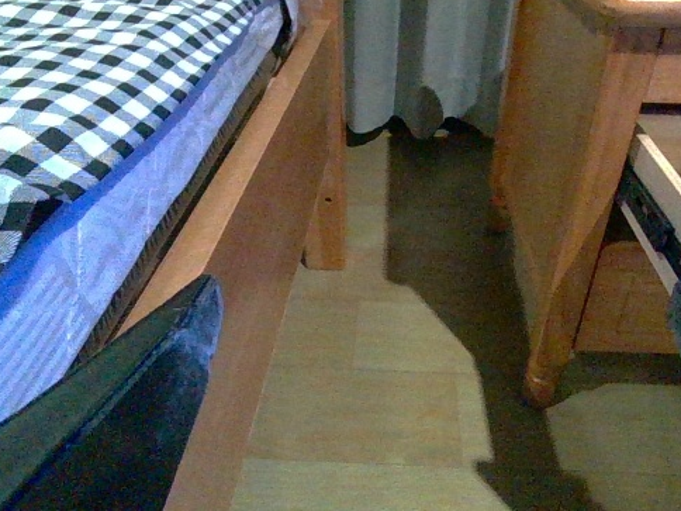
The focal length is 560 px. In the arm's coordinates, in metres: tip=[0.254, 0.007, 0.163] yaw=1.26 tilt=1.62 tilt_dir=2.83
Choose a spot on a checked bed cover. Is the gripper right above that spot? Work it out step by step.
Checked bed cover: at (85, 47)
Where the gripper would land: (432, 403)
Offset right in the image ≈ -0.163 m
Offset up in the image ≈ 0.200 m
Image right, in the arm's axes = (cos(yaw), sin(yaw)) = (cos(1.26), sin(1.26)) = (0.306, 0.952)
Image up, in the arm's axes = (-sin(yaw), cos(yaw)) = (-0.952, 0.306)
Move = offset right · image right + offset up · image up = -0.163 · (0.306, 0.952) + 0.200 · (-0.952, 0.306) = (-0.240, -0.094) m
Target = tip + move = (0.254, 0.007) + (-0.240, -0.094) = (0.014, -0.087) m
Distance to move = √((-0.240)² + (-0.094)²) = 0.258 m
Lined up (within 0.02 m)? 0.258 ≥ 0.02, so no
